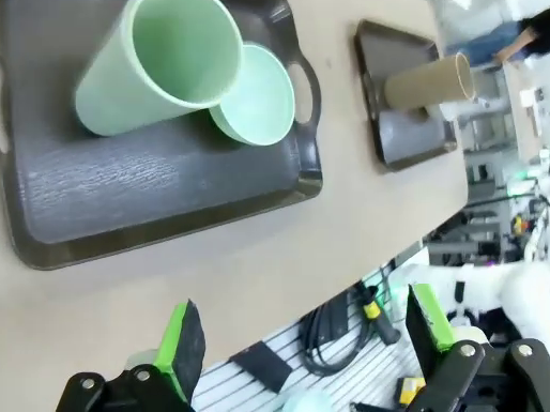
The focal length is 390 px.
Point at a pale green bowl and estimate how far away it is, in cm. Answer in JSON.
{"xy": [256, 112], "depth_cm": 43.7}
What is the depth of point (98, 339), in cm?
31.3
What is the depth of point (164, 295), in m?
0.371
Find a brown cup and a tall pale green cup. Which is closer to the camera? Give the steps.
Brown cup: at (442, 80), depth ≈ 62.5 cm
Tall pale green cup: at (166, 63), depth ≈ 31.7 cm
Comparison: 31.7 < 62.5
Answer: tall pale green cup
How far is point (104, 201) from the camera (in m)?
0.338
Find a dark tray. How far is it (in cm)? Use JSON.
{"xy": [87, 197], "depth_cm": 32.6}
